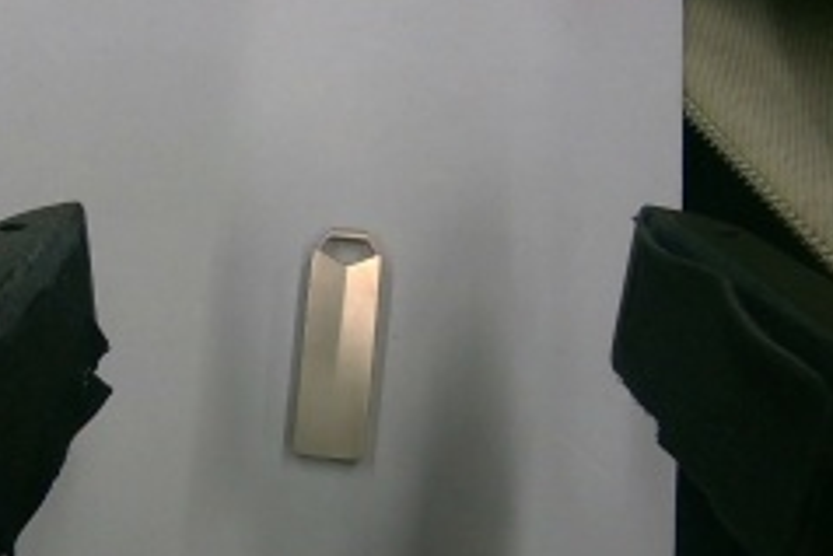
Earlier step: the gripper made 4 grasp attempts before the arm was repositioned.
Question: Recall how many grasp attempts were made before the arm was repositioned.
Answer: 4 grasp attempts

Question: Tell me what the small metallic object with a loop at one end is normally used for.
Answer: It looks like a USB stick, which is normally used for storing files and moving them between computers.

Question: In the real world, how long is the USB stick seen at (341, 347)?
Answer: Approx. 1.5 inches

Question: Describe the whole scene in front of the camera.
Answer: A small, shiny metallic stick with a loop at its top end lies on a plain pale surface. Dark gripper jaws with ragged edges reach in from the left and right. A beige, ribbed-looking material shows in the top right corner.

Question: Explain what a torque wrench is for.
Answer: A torque wrench is used to tighten a bolt or nut to a specific amount of torque.

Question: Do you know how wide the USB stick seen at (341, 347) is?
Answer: Approx. 0.5 inches

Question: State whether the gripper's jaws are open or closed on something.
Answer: The jaws are open, with nothing held between them.

